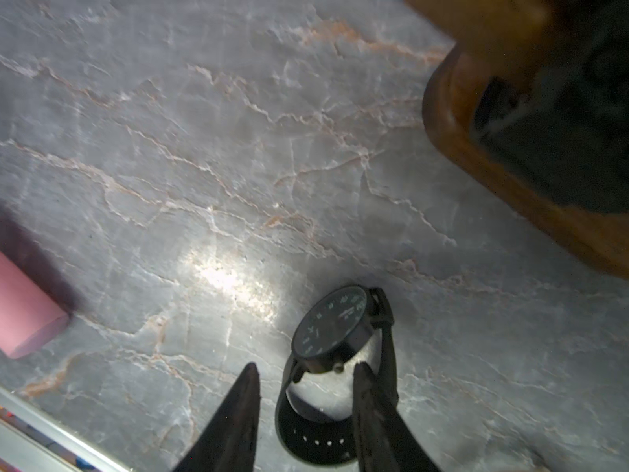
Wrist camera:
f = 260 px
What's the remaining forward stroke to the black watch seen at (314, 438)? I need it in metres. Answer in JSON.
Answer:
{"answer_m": 0.011}
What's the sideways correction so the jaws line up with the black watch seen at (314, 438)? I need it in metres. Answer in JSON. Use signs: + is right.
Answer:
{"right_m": 0.004}
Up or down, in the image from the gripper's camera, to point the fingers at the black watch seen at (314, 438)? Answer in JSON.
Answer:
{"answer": "down"}
